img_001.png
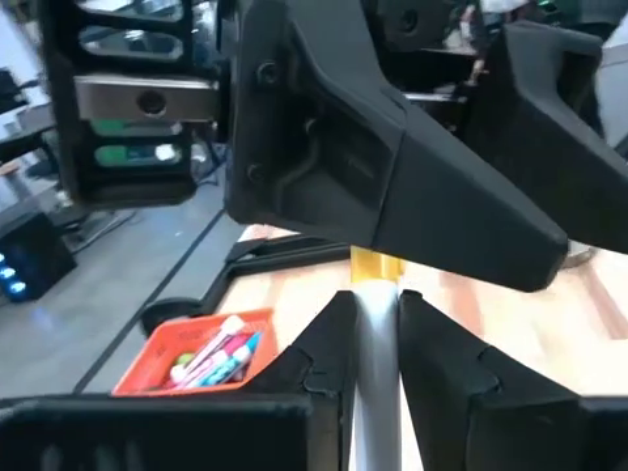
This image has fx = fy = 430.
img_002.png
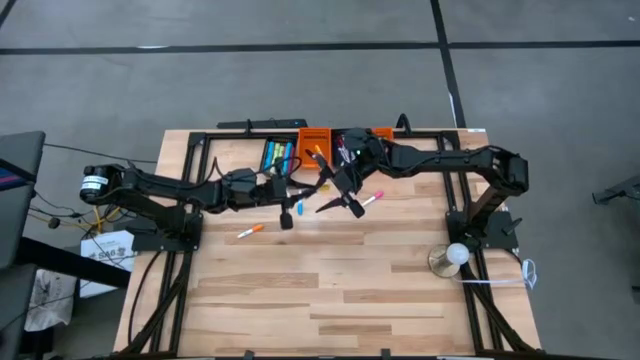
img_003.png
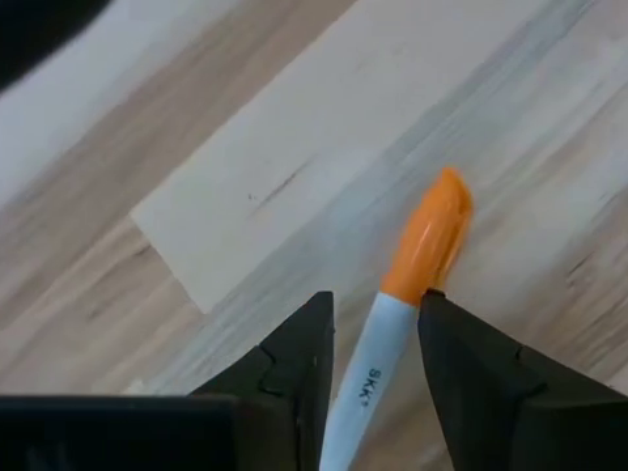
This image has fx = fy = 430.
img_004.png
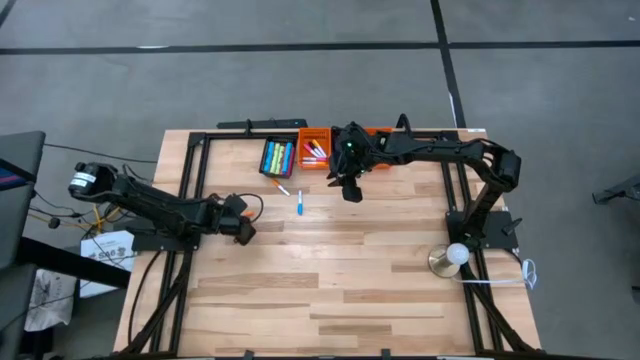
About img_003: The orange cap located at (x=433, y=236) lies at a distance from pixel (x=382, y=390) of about 44 millimeters.
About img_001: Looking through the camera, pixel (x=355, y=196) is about 96 millimeters away.
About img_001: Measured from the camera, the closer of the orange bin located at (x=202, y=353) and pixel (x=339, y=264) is the orange bin located at (x=202, y=353).
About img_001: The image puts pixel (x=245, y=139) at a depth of 104 millimeters.
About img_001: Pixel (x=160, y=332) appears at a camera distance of 512 millimeters.
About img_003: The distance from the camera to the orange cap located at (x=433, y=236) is 113 millimeters.
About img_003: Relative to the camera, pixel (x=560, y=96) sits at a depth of 119 millimeters.
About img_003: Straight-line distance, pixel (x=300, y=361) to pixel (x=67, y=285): 111 millimeters.
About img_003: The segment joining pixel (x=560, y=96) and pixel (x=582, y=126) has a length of 11 millimeters.
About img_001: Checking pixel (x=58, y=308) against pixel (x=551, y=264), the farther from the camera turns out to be pixel (x=58, y=308).
